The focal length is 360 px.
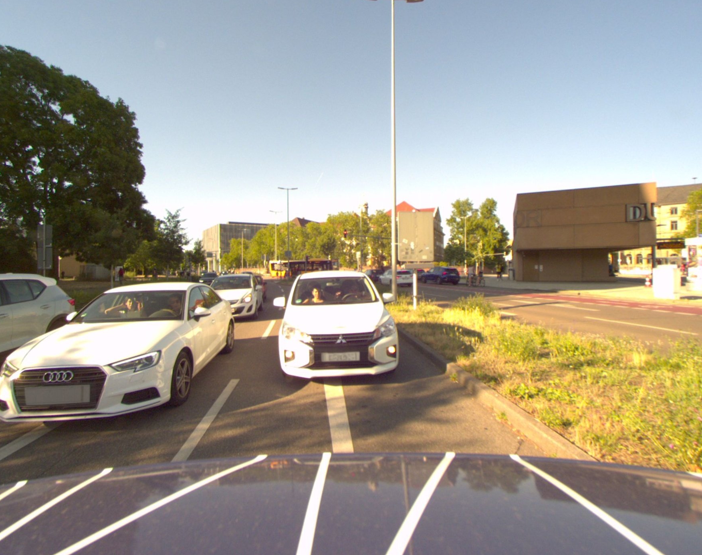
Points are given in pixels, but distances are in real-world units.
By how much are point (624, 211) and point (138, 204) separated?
128 feet

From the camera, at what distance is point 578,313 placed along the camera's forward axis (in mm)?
13049

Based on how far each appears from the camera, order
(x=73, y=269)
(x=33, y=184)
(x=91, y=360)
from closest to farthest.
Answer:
(x=91, y=360) < (x=33, y=184) < (x=73, y=269)

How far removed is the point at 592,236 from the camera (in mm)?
29759

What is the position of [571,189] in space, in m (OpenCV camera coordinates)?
(17.37, -7.00, 30.09)

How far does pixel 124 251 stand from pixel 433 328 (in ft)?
60.2

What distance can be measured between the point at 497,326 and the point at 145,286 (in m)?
23.3

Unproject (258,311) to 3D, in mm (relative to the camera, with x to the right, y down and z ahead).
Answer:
(-3581, 1306, 13700)

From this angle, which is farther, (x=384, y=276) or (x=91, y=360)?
(x=384, y=276)

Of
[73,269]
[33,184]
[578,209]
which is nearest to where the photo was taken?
[33,184]

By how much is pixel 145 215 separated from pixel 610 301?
34.6 metres

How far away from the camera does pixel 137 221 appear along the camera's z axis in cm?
3216

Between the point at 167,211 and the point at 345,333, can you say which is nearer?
the point at 345,333

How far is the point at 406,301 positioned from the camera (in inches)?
644

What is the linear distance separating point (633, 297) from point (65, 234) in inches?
1432

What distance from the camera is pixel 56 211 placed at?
952 inches

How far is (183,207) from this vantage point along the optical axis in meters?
31.6

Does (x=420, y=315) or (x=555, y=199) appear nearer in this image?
(x=420, y=315)

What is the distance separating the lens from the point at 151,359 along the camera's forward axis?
378 cm

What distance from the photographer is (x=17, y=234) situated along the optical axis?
25.0m

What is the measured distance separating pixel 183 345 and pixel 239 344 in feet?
12.7

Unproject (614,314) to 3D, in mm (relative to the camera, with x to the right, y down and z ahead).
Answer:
(8495, 1205, 12503)

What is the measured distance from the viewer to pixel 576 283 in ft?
101
